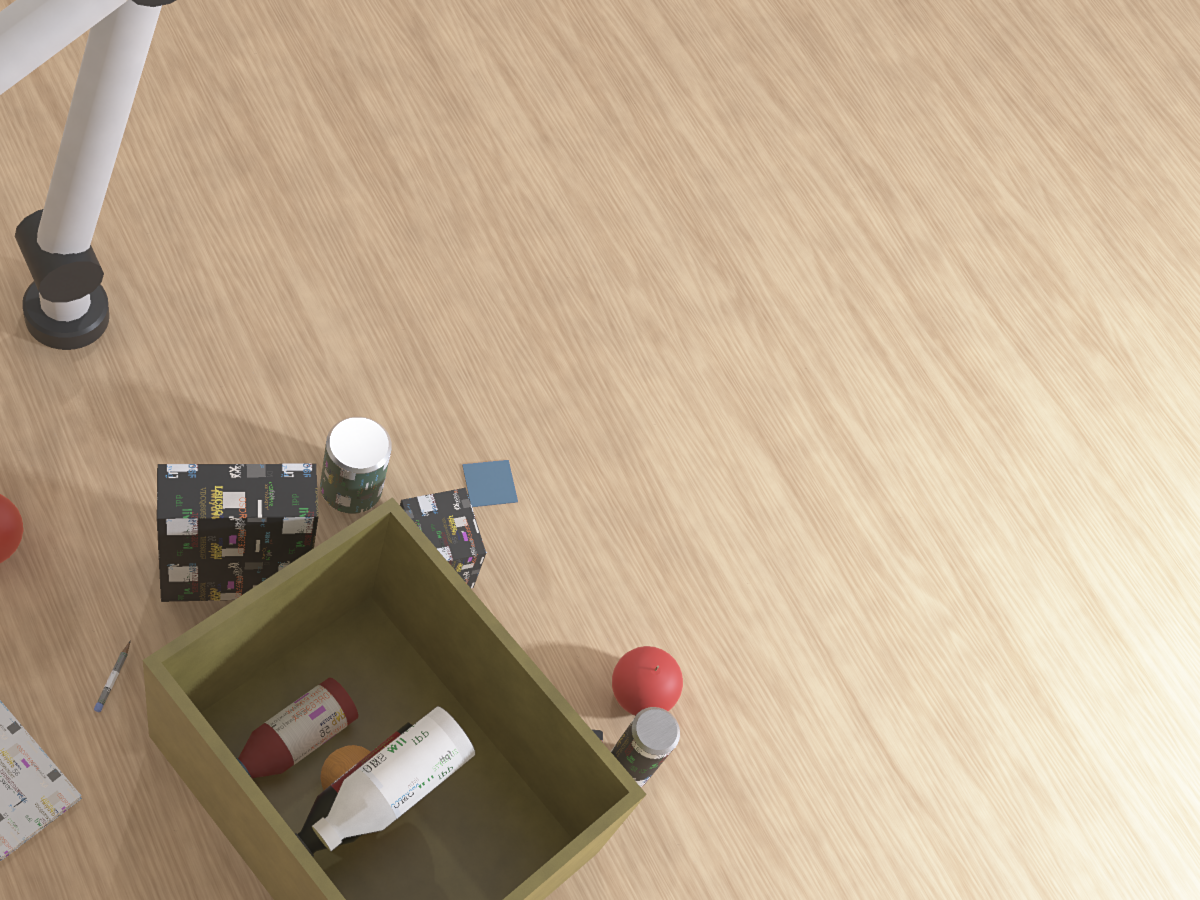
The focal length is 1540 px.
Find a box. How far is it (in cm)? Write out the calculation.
Location: (231, 526)
Edges: (157, 533), (315, 533)
Size in pixels = 315 - 157 = 158 px
True size ≈ 15.9 cm
Distance = focal length × true size / size in pixels = 1540 × 15.9 / 158 = 155.0 cm
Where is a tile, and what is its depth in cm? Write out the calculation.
Location: (490, 483)
Edges: (467, 485), (512, 481)
Size in pixels = √((512 - 467)² + (485 - 481)²) = 45 px
True size ≈ 5.5 cm
Distance = focal length × true size / size in pixels = 1540 × 5.5 / 45 = 188.2 cm
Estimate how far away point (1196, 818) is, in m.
1.874
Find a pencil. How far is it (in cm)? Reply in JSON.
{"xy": [112, 679], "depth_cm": 165.5}
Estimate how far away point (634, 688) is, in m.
1.722
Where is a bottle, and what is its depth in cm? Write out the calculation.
Location: (298, 730)
Edges: (281, 711), (310, 752)
Size in pixels = √((310 - 281)² + (752 - 711)²) = 50 px
True size ≈ 5.3 cm
Distance = focal length × true size / size in pixels = 1540 × 5.3 / 50 = 163.2 cm
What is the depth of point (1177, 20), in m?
2.617
